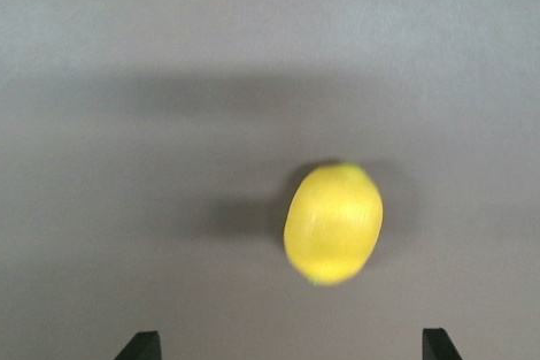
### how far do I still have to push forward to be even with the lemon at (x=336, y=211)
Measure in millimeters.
~113 millimeters

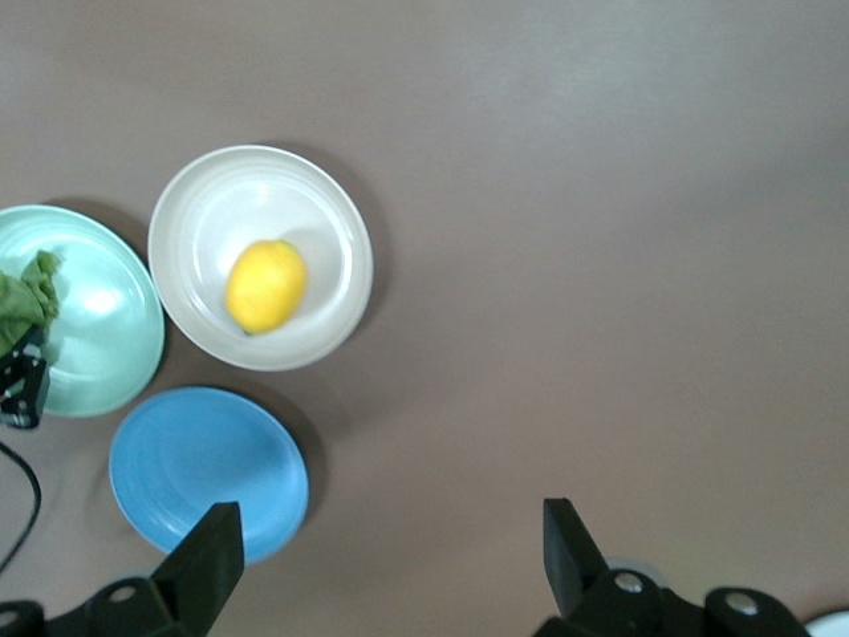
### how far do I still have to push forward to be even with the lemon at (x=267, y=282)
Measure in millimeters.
~256 millimeters

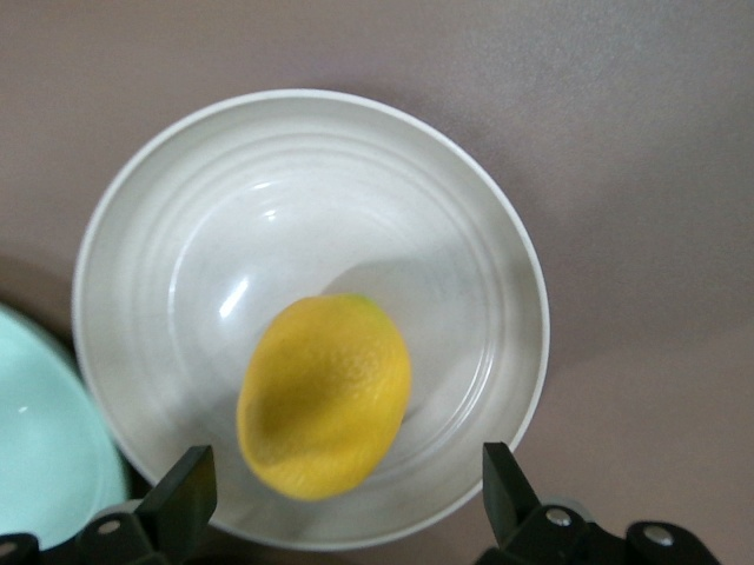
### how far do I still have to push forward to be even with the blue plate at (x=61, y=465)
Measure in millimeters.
~63 millimeters

